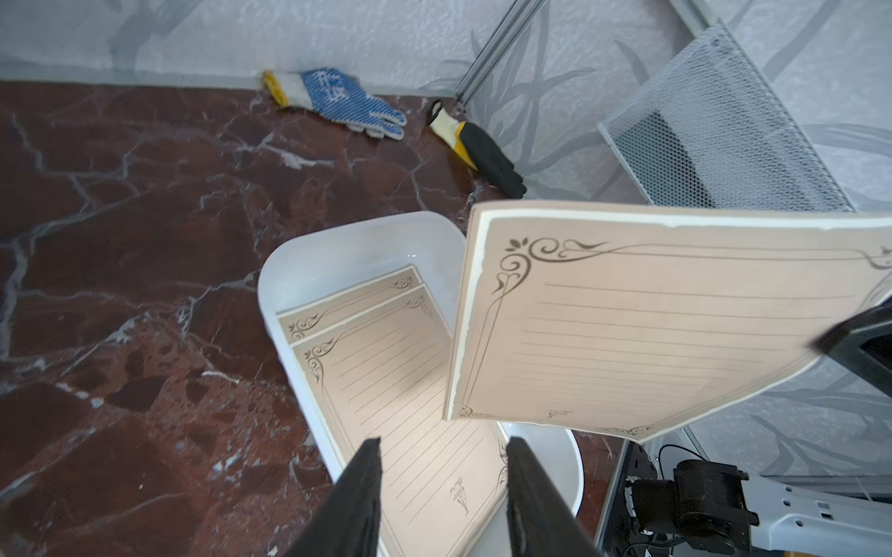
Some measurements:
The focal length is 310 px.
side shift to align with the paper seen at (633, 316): Right: 9 centimeters
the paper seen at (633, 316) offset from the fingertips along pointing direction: 6 centimeters
